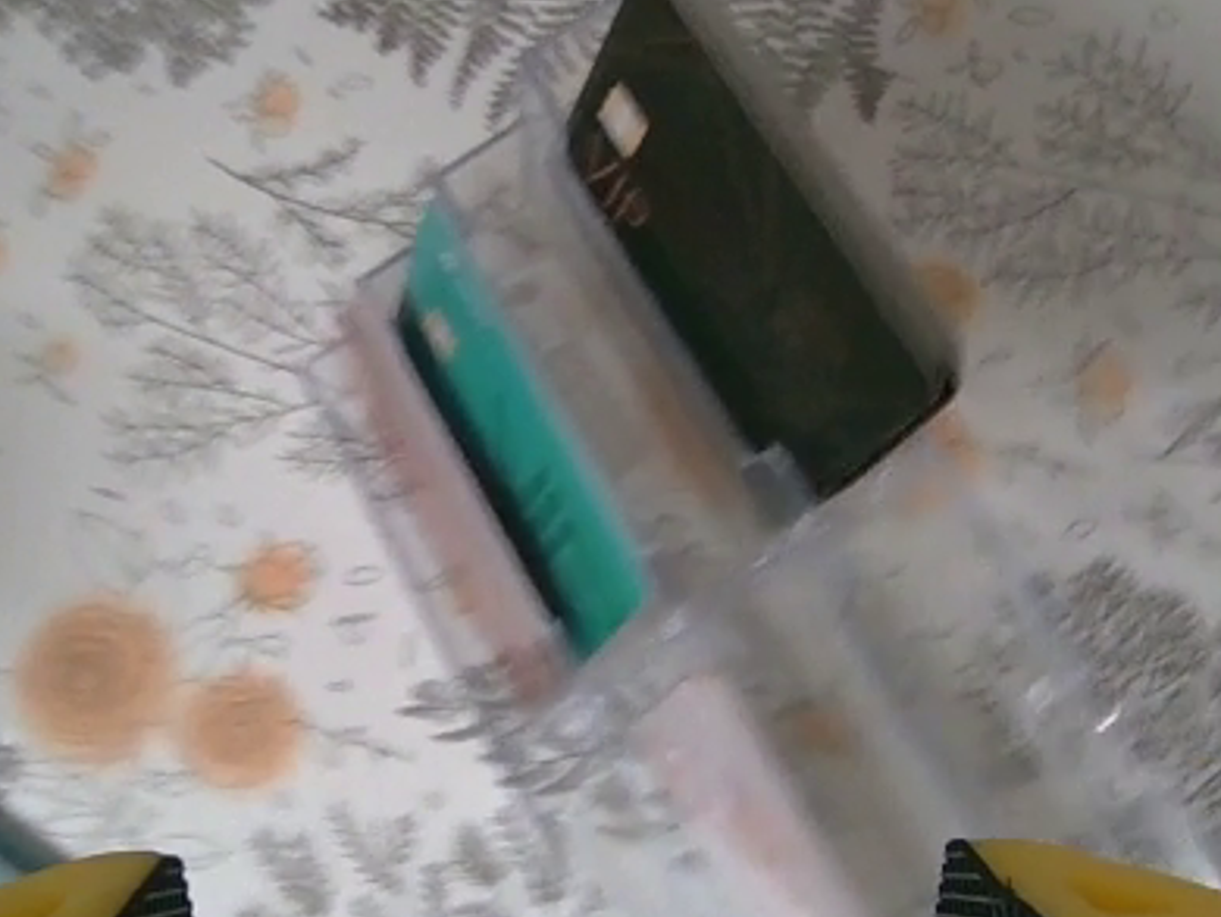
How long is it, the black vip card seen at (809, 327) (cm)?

About 8.7 cm

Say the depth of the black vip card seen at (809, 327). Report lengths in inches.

About 8.0 in

